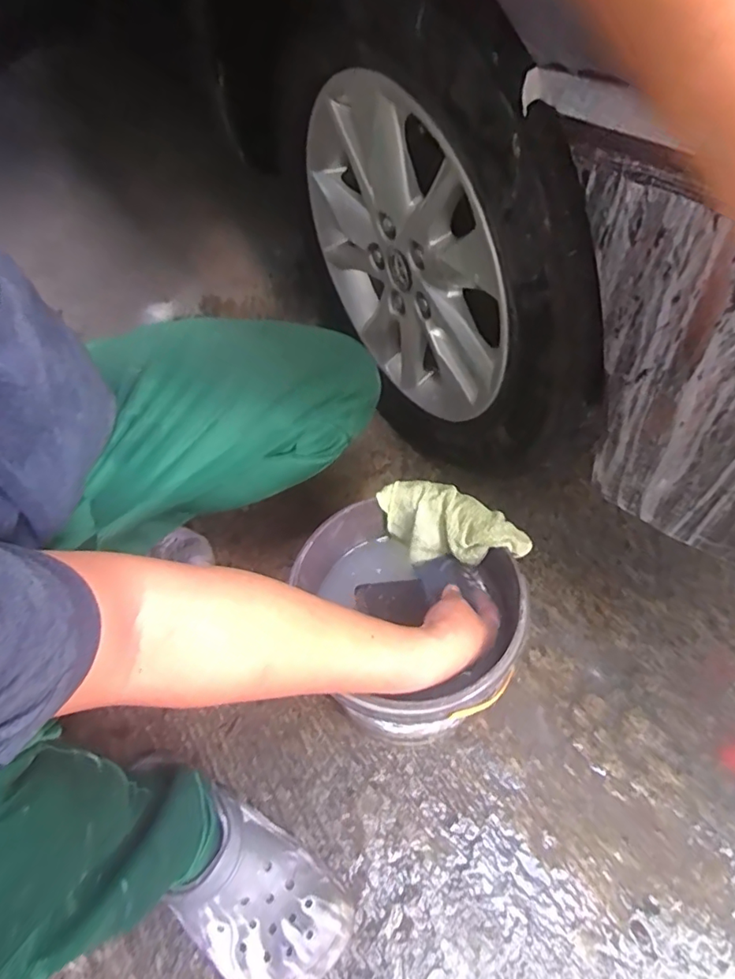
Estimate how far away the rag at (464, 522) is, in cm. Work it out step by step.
Edges: (387, 531), (527, 534)
Physical size ≈ 15.3 cm
Size in pixels = √((527 − 387)² + (534 − 531)²) = 140 px
Focal length ≈ 540 px
Depth = focal length × physical size / size in pixels = 540 × 15.3 / 140 = 59.0 cm
